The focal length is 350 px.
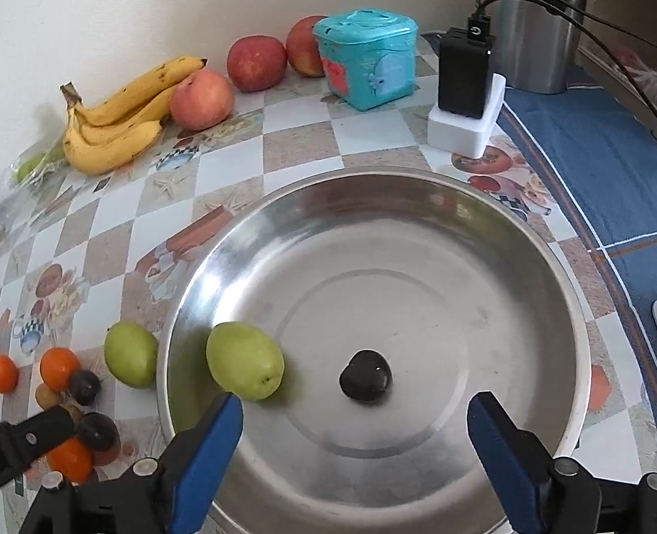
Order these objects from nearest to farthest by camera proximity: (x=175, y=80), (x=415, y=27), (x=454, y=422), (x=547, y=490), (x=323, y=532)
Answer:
(x=547, y=490), (x=323, y=532), (x=454, y=422), (x=415, y=27), (x=175, y=80)

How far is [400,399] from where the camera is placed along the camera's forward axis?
173 millimetres

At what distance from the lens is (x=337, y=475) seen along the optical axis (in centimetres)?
15.6

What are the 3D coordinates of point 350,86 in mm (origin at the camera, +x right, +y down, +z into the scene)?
(18, -169, 295)

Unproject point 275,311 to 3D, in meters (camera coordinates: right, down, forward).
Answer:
(-0.033, 0.027, 0.215)

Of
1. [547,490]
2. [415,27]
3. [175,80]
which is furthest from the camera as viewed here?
[175,80]

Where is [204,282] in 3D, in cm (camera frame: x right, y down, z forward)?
(-7.7, 0.8, 20.7)

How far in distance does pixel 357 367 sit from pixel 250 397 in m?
0.057

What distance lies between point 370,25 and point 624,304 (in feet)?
0.964

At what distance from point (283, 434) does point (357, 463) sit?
44mm

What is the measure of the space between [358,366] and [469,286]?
0.278ft

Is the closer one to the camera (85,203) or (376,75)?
(376,75)

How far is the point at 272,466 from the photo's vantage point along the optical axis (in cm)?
16.4

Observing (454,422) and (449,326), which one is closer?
(454,422)

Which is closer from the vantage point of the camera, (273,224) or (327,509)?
(327,509)

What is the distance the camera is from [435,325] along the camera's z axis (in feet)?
0.626

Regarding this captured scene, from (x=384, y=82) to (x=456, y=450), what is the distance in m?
0.298

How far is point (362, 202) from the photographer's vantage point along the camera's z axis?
0.747ft

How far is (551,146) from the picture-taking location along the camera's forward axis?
253mm

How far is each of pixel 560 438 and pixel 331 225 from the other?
18.5 cm

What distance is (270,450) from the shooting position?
0.169 m

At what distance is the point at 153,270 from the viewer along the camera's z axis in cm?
25.5

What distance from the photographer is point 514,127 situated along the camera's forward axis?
0.273 metres
